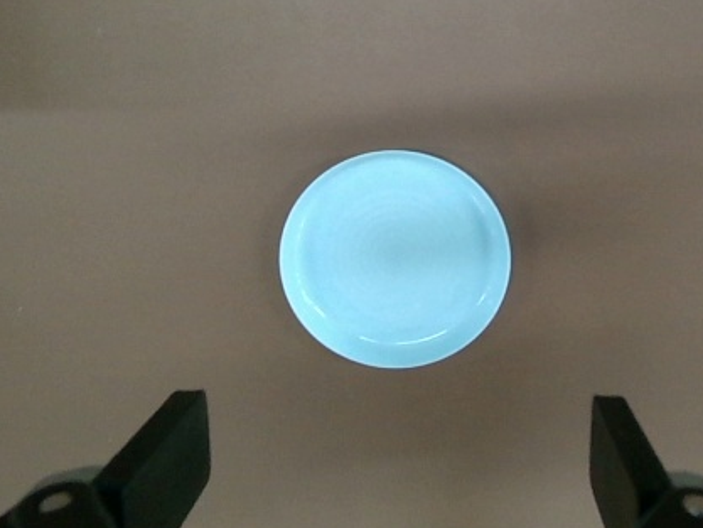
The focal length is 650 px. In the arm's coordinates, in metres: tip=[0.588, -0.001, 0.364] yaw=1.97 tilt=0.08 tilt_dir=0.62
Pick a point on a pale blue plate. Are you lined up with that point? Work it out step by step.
Pale blue plate: pixel (395, 257)
Going straight down, the gripper lands at: (423, 162)
Gap right in the image ~ -0.025 m
Gap up in the image ~ -0.080 m
Image right, in the arm's axes = (cos(yaw), sin(yaw)) = (cos(1.97), sin(1.97)) = (-0.389, 0.921)
Image up, in the arm's axes = (-sin(yaw), cos(yaw)) = (-0.921, -0.389)
Move = gap right * image right + gap up * image up = -0.025 * (-0.389, 0.921) + (-0.080) * (-0.921, -0.389) = (0.083, 0.008) m
New position = tip + move = (0.588, -0.001) + (0.083, 0.008) = (0.671, 0.007) m
Distance to move = sqrt(0.083**2 + 0.008**2) = 0.083 m
Lined up (within 0.02 m)? 0.083 >= 0.02, so no
